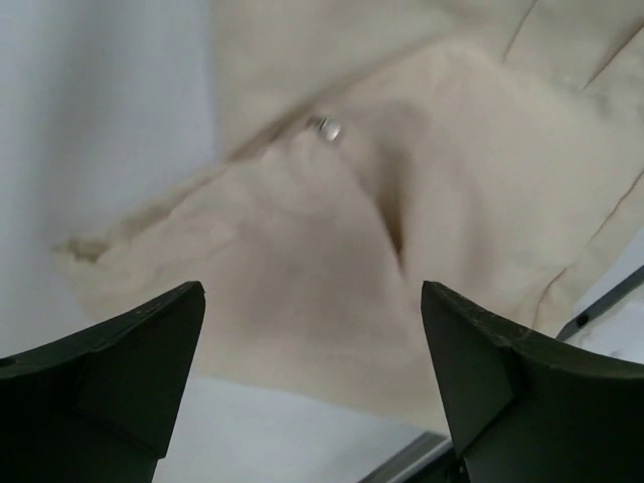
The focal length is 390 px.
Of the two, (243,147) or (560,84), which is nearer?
(560,84)

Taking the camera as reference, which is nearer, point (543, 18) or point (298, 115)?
point (543, 18)

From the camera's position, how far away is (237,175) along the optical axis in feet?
0.717

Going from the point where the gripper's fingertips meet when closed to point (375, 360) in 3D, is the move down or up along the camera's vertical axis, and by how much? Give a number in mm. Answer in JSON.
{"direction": "down", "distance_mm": 62}

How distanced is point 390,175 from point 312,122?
0.049m

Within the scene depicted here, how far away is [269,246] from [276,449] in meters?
0.214

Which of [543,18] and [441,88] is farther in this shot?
[441,88]

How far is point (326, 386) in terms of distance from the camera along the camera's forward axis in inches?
11.32

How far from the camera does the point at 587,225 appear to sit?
0.207m

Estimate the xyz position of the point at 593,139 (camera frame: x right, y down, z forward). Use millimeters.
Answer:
(127, -51, 184)

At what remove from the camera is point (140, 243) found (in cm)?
25.6

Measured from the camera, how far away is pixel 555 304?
0.775 ft

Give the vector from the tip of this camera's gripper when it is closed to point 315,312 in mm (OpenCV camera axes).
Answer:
(0, 27, 113)

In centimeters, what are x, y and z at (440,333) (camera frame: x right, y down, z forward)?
(3.7, 2.7, 12.4)

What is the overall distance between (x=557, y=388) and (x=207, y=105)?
195 mm

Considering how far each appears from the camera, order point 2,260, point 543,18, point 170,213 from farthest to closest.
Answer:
point 2,260
point 170,213
point 543,18

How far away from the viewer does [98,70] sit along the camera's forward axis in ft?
0.659

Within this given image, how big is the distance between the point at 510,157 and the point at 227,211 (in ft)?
0.512

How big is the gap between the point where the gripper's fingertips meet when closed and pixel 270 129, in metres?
0.096

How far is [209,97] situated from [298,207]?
0.242 feet

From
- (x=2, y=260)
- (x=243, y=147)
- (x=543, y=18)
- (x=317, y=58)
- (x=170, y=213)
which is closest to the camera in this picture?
(x=543, y=18)

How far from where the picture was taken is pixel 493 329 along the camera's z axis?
94 millimetres

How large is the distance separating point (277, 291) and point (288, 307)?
14 millimetres

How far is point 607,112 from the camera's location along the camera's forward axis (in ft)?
0.581

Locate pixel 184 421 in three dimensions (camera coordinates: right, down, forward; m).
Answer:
(-0.126, 0.156, 0.351)

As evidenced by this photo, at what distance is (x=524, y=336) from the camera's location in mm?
90

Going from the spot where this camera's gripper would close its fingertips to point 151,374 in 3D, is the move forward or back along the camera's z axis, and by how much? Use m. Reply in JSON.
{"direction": "back", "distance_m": 0.044}
